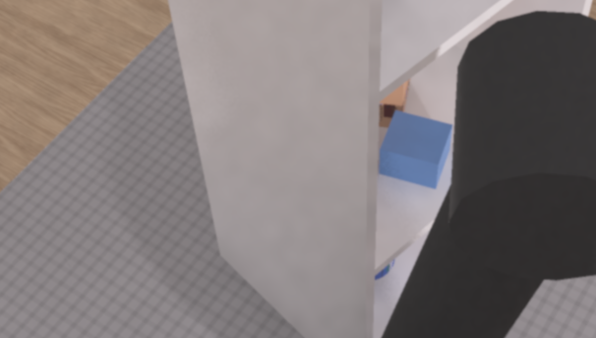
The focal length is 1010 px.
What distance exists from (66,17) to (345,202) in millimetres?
1867

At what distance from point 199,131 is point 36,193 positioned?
13.25 inches

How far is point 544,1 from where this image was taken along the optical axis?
2.754ft

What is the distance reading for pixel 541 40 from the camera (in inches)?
19.69

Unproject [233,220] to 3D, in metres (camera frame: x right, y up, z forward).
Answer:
(-0.065, -0.051, 1.012)

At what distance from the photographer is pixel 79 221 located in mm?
1159

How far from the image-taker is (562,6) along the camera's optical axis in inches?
32.53

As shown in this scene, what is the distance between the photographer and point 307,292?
966 mm

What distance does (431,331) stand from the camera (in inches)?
24.92

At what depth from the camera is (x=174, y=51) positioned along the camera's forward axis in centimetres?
130.9

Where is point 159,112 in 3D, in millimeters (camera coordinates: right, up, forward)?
(-172, 70, 1249)

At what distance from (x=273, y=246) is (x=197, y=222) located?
209mm

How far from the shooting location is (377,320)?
105.6cm

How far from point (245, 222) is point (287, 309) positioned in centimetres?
11.9

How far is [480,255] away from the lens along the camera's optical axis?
1.693 ft

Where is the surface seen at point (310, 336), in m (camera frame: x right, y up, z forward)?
(0.013, -0.172, 1.042)
